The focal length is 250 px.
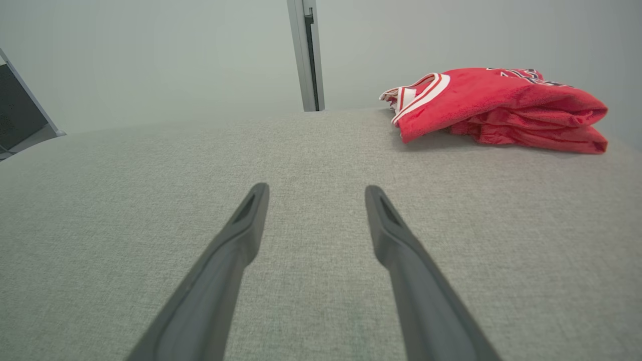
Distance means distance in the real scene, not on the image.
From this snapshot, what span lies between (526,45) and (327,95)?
19.80 inches

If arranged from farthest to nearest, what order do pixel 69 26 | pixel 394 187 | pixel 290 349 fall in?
pixel 69 26, pixel 394 187, pixel 290 349

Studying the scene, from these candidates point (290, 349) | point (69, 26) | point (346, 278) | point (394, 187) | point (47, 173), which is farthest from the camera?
point (69, 26)

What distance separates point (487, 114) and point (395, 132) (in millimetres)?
103

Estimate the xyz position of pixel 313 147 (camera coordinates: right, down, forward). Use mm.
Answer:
(-8, -37, 306)

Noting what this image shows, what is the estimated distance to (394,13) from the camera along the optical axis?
0.565m

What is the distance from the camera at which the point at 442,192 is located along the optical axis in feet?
0.730

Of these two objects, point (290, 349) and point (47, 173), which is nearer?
point (290, 349)

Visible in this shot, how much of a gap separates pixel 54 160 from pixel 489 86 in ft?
2.012

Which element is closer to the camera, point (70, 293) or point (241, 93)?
point (70, 293)

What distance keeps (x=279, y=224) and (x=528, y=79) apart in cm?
30.0

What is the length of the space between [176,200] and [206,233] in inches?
2.61

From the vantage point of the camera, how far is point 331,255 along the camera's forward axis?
183 millimetres

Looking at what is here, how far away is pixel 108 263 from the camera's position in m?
0.197

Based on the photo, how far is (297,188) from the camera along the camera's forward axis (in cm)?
24.4

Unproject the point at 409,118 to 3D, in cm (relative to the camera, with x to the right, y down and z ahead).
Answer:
(9.7, -6.5, 26.6)

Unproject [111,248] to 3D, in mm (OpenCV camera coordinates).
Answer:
(-182, 63, 209)

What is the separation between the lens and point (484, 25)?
555 millimetres

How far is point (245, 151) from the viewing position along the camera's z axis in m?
0.314

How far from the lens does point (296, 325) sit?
150mm

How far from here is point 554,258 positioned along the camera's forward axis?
0.164m

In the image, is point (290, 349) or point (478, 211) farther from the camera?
point (478, 211)

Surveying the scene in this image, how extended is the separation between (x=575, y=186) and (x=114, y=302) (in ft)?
1.302
